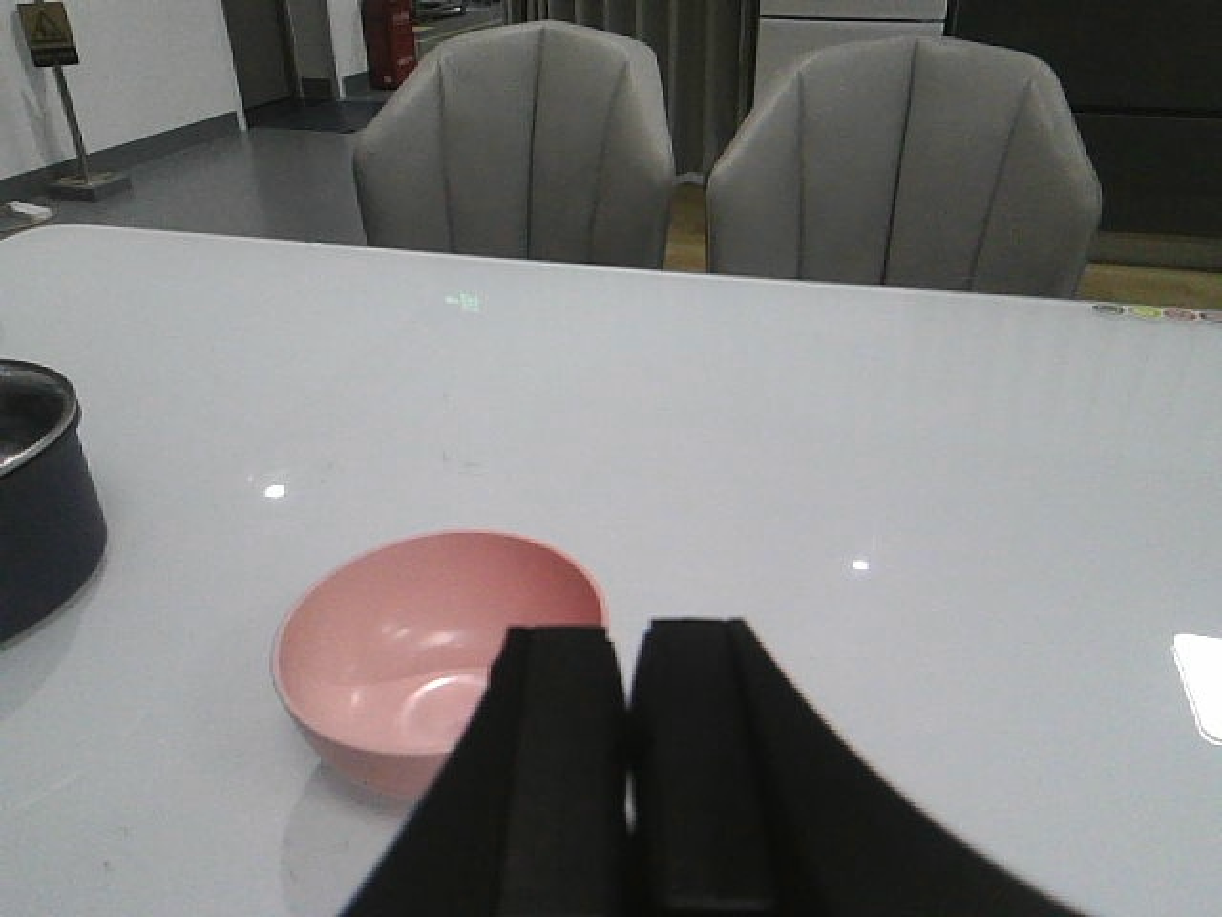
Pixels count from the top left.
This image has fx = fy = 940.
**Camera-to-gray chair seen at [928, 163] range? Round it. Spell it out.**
one hundred twenty-one centimetres

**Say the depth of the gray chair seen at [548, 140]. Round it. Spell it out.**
one hundred thirty-seven centimetres

